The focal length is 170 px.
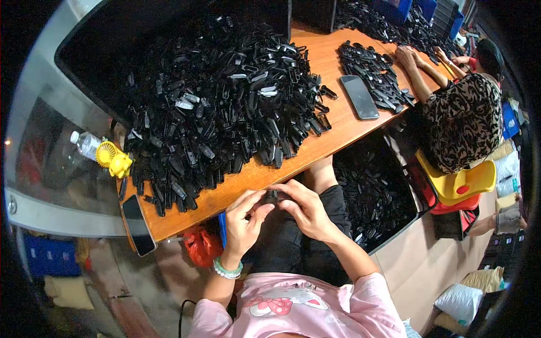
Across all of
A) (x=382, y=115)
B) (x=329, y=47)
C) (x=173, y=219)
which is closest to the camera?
(x=173, y=219)

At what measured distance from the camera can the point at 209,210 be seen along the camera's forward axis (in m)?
0.380

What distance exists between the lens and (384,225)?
2.107ft

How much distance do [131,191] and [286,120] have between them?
0.483 metres

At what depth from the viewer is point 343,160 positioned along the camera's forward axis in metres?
0.772

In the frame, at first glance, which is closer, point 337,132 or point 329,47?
point 337,132

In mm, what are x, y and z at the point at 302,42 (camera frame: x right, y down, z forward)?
(131, -474, 521)

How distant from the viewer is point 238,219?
0.846 ft

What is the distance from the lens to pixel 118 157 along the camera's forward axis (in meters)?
0.345

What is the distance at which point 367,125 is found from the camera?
0.414 metres

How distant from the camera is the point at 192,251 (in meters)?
0.803

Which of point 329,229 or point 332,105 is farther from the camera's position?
point 332,105

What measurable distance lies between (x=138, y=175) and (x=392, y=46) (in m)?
1.193

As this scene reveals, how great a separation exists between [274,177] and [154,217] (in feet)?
1.110

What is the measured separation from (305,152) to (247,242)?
24.0 centimetres

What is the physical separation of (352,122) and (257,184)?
11.96 inches

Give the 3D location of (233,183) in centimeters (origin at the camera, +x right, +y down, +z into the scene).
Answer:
(-7.9, 3.5, 39.2)

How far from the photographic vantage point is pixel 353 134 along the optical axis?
410 millimetres

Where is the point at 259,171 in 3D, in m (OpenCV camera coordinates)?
(-0.020, 0.009, 0.395)

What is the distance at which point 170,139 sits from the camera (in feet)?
1.205

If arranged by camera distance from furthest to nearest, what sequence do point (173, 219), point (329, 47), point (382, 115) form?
point (329, 47), point (382, 115), point (173, 219)

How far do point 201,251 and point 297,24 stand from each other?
1189 mm

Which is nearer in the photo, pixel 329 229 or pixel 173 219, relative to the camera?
pixel 329 229
